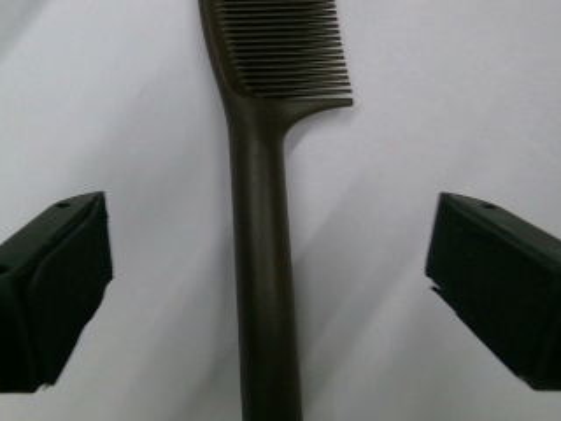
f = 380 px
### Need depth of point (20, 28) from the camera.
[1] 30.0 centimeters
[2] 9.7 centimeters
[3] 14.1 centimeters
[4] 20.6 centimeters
[3]

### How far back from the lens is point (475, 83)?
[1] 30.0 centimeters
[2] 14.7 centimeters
[2]

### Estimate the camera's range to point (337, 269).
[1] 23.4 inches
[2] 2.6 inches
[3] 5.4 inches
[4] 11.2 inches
[3]

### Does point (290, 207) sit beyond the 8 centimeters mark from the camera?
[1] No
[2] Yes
[2]

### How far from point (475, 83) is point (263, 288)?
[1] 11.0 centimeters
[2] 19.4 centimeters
[1]

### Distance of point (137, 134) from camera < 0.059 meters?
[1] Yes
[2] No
[2]

